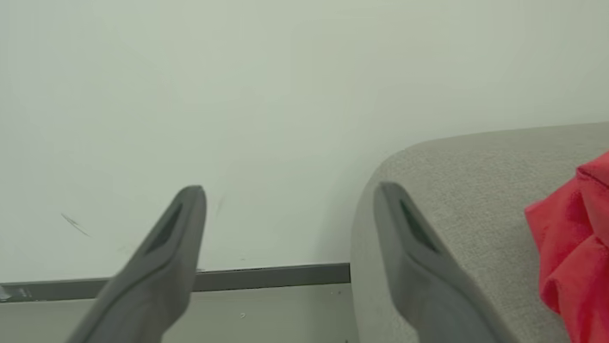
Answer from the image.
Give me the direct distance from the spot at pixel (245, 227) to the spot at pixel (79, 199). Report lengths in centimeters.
27.0

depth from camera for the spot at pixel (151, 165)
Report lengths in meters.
0.627

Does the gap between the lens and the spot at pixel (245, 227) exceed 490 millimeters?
Yes.

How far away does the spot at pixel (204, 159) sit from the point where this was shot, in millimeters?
624

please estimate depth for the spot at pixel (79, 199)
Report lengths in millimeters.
653

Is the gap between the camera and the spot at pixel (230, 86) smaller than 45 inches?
Yes.

